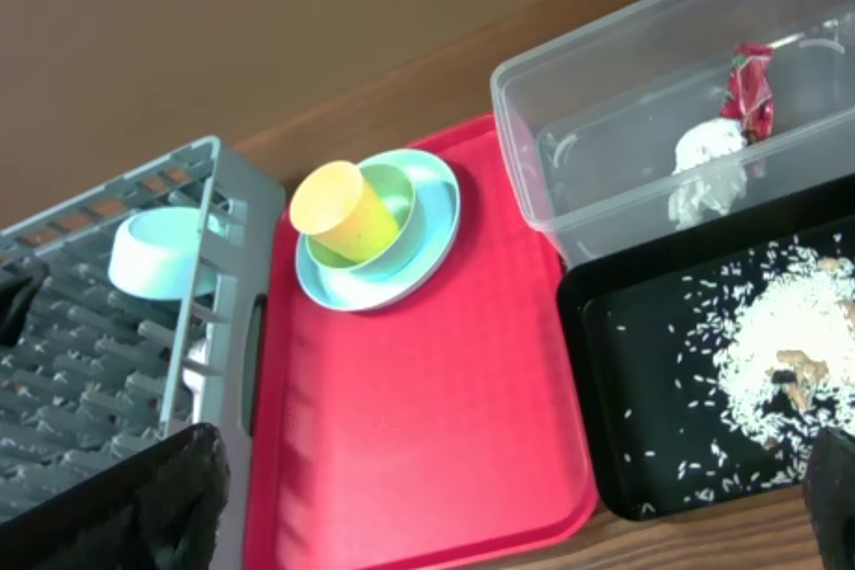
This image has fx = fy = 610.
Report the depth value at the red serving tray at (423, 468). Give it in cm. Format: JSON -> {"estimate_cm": 46.7}
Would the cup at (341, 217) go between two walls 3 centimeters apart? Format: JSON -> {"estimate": false}
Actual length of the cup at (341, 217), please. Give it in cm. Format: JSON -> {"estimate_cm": 9.6}
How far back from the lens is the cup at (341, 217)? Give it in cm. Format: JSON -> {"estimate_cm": 51.5}
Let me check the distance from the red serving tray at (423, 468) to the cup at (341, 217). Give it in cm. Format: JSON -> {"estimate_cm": 21.6}
